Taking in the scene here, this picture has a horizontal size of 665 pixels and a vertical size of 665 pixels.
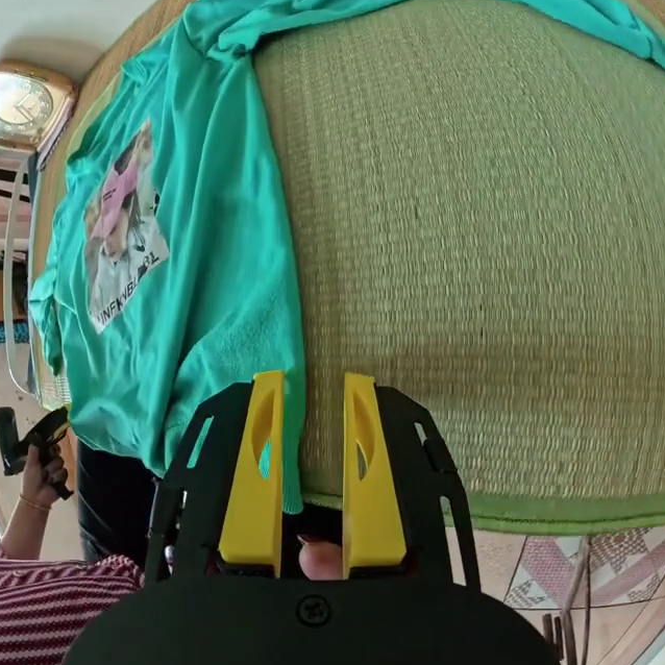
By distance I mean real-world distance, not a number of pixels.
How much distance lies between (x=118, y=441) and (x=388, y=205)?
1.367ft

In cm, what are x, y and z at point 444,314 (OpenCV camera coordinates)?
(6.4, -1.2, 16.3)

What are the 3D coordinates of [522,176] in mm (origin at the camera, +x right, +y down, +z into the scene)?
(112, -96, 142)

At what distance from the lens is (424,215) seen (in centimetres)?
16.9

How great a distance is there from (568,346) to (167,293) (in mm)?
320

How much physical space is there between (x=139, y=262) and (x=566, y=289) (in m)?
0.388

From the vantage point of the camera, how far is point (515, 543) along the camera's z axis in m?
0.549

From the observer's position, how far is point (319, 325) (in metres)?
0.197

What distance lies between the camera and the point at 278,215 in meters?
0.200

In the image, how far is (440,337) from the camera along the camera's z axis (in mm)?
163

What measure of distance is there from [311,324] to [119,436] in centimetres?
31.6

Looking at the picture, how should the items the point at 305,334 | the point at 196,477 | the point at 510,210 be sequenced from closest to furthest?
1. the point at 196,477
2. the point at 510,210
3. the point at 305,334

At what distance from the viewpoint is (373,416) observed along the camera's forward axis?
3.67 inches

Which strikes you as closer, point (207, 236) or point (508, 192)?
point (508, 192)

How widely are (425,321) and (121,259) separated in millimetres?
365

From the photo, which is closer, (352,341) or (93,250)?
(352,341)

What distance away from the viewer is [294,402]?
0.186m

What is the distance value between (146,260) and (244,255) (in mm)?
154

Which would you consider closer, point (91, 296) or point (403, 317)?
point (403, 317)

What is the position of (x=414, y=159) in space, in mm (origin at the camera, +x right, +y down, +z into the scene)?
(53, -112, 170)

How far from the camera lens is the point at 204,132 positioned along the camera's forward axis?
0.814 feet

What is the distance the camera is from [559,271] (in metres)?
0.135

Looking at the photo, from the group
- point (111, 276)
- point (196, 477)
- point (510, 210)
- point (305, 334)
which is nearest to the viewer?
point (196, 477)
